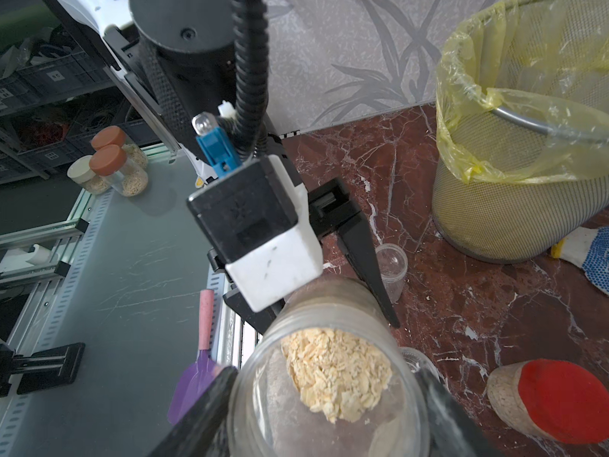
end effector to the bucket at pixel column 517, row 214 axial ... 25.6 centimeters.
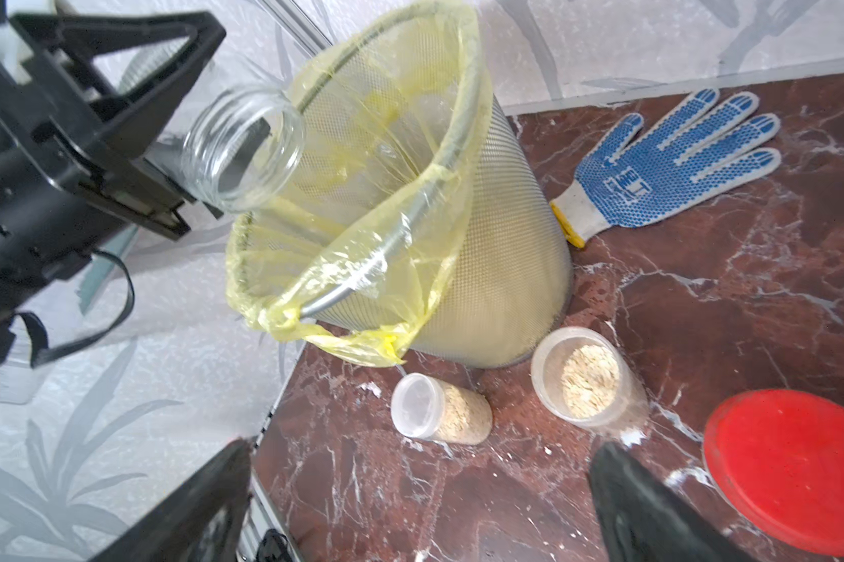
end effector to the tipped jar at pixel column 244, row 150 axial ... 14.2 centimeters.
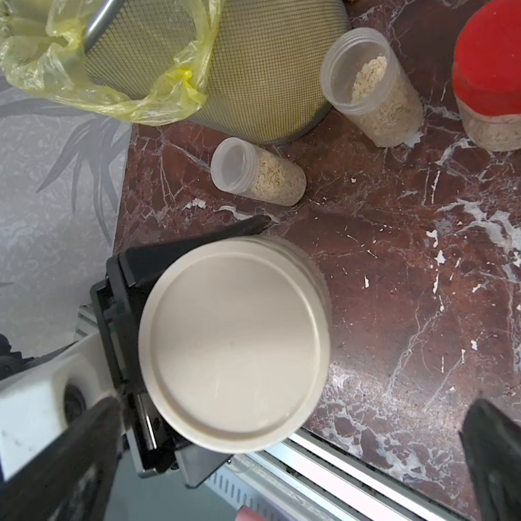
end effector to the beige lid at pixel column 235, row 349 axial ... 4.1 centimeters.
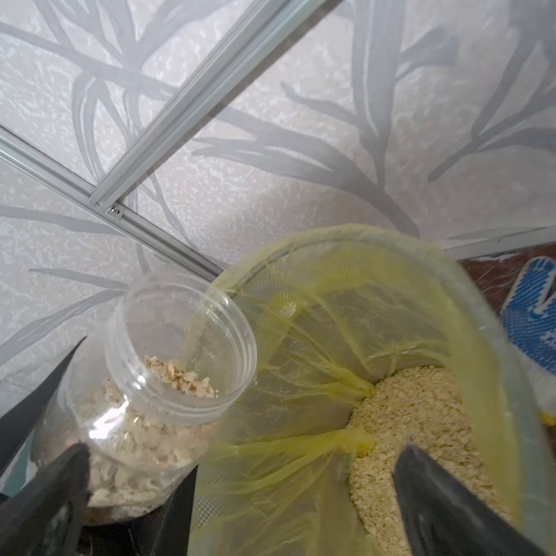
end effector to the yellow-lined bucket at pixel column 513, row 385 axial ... 3.5 centimeters.
